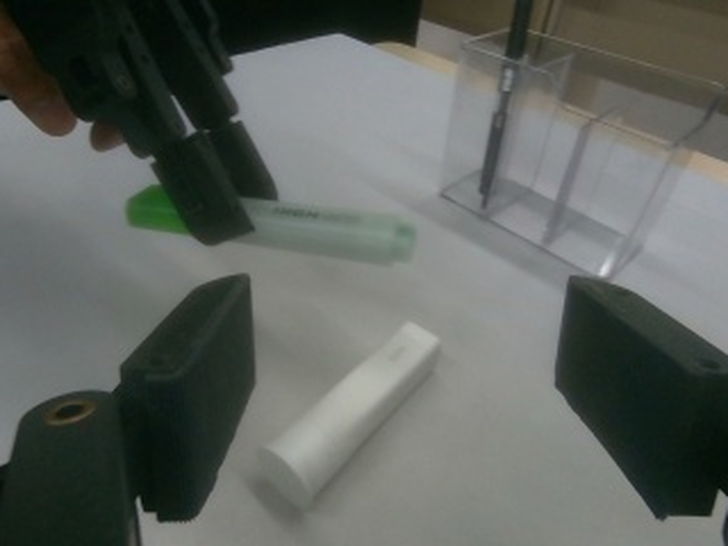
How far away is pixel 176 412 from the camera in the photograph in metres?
0.066

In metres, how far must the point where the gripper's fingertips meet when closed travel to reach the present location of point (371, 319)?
0.142

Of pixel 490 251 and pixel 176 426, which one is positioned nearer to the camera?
pixel 176 426

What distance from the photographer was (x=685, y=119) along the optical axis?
26.4 centimetres

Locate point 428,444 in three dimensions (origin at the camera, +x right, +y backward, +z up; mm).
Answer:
(27, -202, -70)

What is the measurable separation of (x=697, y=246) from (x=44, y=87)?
35.8 cm

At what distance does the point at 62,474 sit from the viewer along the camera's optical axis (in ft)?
0.172

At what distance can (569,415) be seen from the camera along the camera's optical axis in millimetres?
216

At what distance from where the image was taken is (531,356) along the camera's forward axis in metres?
0.240

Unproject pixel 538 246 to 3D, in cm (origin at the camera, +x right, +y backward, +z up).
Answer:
(10.8, -30.6, 1.6)

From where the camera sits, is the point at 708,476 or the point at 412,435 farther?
the point at 412,435

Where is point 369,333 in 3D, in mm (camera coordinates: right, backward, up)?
(3, -246, -30)

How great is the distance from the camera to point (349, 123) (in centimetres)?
42.6

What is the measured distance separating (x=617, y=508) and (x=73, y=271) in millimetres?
281

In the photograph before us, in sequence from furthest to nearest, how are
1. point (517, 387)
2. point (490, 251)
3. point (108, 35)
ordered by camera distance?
point (490, 251), point (517, 387), point (108, 35)

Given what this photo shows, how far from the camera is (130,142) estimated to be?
6.47 inches

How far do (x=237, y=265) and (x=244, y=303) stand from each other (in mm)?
196

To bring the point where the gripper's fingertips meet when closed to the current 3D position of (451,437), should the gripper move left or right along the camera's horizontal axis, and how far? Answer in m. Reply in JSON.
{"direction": "right", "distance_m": 0.028}

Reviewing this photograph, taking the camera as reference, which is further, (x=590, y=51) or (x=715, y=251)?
(x=715, y=251)

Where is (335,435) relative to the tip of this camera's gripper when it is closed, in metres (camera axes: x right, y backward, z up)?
(-0.018, -0.065, -0.052)

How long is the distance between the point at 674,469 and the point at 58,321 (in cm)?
25.8

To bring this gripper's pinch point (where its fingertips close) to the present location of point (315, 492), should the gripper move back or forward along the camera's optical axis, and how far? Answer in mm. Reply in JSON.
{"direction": "forward", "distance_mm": 57}

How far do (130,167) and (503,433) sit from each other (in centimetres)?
30.4

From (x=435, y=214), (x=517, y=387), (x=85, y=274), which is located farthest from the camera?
(x=435, y=214)

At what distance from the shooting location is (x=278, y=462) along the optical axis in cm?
16.9

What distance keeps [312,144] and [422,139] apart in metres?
0.090

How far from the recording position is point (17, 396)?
20.7cm
